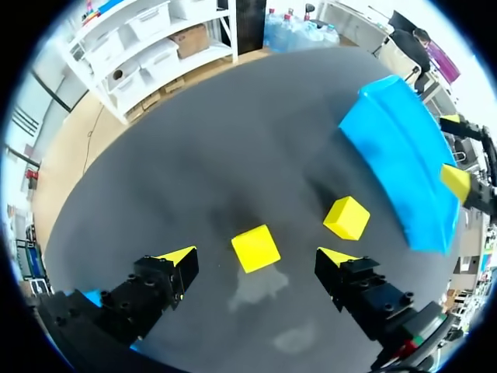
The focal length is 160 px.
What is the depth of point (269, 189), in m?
0.163
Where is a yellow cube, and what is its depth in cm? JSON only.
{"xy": [254, 246], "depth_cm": 12.2}
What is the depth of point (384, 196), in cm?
16.7
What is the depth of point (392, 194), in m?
0.154
